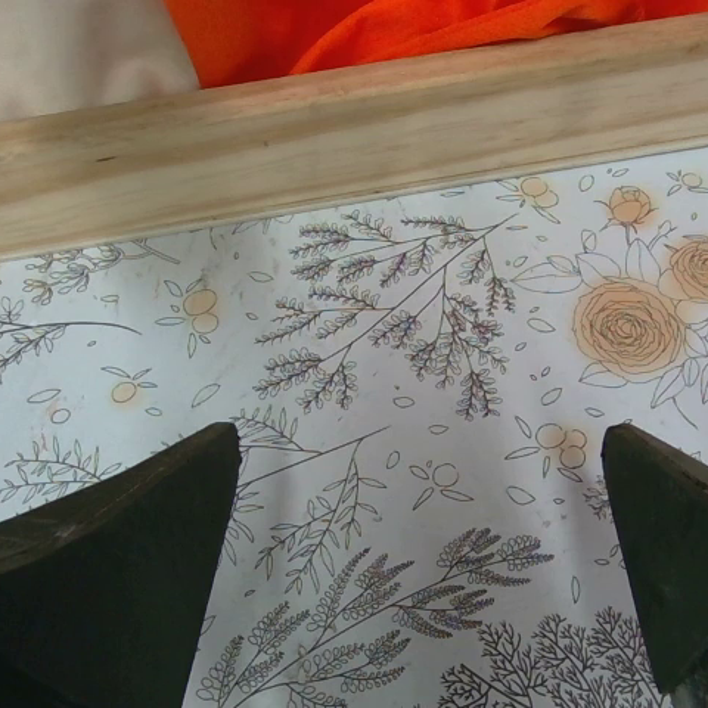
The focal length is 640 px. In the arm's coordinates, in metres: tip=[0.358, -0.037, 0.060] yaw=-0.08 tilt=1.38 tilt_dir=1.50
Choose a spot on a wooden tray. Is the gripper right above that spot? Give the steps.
Wooden tray: at (382, 134)
Spot straight below the gripper: (429, 508)
Gap right in the picture ≈ -0.014 m
Gap up in the picture ≈ 0.127 m
Picture right, in the arm's axes = (cos(yaw), sin(yaw)) = (cos(-0.08), sin(-0.08)) = (0.997, -0.080)
Picture up, in the arm's axes = (-sin(yaw), cos(yaw)) = (0.080, 0.997)
Move = gap right × picture right + gap up × picture up = -0.014 × (0.997, -0.080) + 0.127 × (0.080, 0.997) = (-0.004, 0.128) m
Target = tip + move = (0.358, -0.037) + (-0.004, 0.128) = (0.354, 0.091) m
Length of the move = √((-0.004)² + 0.128²) = 0.128 m
Lined up (within 0.02 m)? 0.128 ≥ 0.02, so no
